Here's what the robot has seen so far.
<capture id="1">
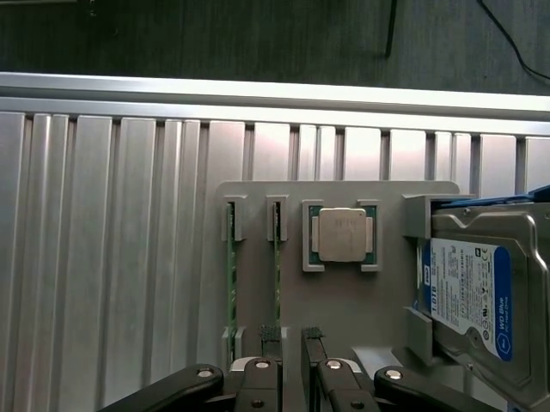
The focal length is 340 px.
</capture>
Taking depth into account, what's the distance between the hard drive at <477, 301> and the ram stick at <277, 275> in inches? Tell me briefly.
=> Looks like 5.5 inches.
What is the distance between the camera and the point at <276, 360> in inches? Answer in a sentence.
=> It's 4.7 inches away.
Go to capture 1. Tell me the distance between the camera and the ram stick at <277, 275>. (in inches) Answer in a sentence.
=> The ram stick at <277, 275> sits about 10.7 inches away.
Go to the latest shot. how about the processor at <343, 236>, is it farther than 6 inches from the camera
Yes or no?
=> Yes.
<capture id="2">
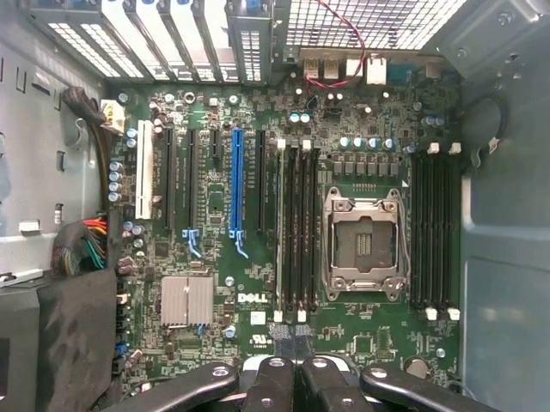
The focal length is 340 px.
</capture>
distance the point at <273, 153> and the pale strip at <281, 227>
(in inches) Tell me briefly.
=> About 2.7 inches.
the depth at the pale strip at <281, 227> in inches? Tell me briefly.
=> About 11.9 inches from the camera.
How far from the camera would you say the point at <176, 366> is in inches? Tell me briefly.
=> 11.9 inches or so.
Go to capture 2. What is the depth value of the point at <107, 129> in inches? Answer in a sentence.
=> Its depth is about 11.5 inches.
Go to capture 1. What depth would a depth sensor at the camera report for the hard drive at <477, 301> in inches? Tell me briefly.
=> Roughly 7.7 inches.
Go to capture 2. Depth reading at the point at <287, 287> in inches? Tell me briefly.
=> 11.9 inches.
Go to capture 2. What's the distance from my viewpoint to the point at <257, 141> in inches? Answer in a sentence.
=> I'd estimate 11.9 inches.
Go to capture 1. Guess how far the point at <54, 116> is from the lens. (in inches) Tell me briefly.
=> Depth: 11.8 inches.
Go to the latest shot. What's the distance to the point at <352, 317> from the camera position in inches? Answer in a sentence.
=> It's 12.1 inches away.
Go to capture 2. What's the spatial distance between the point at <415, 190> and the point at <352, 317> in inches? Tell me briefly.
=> 5.1 inches or so.
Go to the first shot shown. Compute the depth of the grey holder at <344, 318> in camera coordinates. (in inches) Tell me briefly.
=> 11.2 inches from the camera.
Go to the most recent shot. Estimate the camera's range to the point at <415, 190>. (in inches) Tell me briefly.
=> Roughly 12.2 inches.
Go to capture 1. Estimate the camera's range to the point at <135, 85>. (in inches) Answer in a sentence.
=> I'd estimate 11.8 inches.
